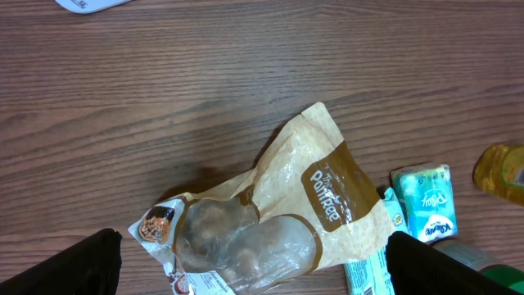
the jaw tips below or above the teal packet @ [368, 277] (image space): above
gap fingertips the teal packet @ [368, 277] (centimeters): 23.0
